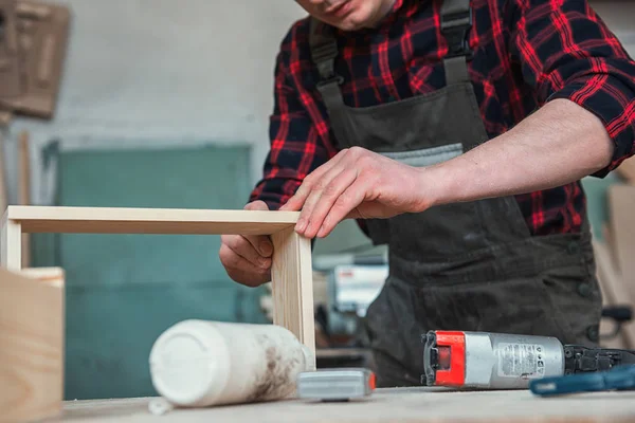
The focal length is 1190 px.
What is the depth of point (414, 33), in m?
1.893
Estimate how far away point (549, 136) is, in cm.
148.7
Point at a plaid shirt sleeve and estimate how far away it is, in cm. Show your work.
Position in the image: (290, 134)
Edge pixels: (282, 204), (296, 24)
Apparent size = √((296 − 282)² + (204 − 24)²) = 181 px
Physical size ≈ 31.1 cm
Distance from the camera = focal length × physical size ÷ apparent size = 1190 × 31.1 ÷ 181 = 204.5 cm
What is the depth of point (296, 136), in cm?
205.3
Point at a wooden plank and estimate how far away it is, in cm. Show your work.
Position in the image: (149, 220)
Edge pixels: (10, 218), (293, 222)
Apparent size = √((293 − 10)² + (222 − 218)²) = 283 px
Physical size ≈ 34.3 cm
Distance from the camera = focal length × physical size ÷ apparent size = 1190 × 34.3 ÷ 283 = 144.2 cm
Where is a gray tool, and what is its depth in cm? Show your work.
Position in the image: (336, 384)
Edge pixels: (297, 386), (374, 382)
Apparent size = √((374 − 297)² + (386 − 382)²) = 77 px
Physical size ≈ 7.5 cm
Distance from the camera = focal length × physical size ÷ apparent size = 1190 × 7.5 ÷ 77 = 115.9 cm
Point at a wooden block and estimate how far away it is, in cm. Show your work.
Position in the image: (293, 286)
Edge pixels: (287, 228), (301, 342)
Apparent size = √((301 − 287)² + (342 − 228)²) = 115 px
Physical size ≈ 14.8 cm
Distance from the camera = focal length × physical size ÷ apparent size = 1190 × 14.8 ÷ 115 = 153.1 cm
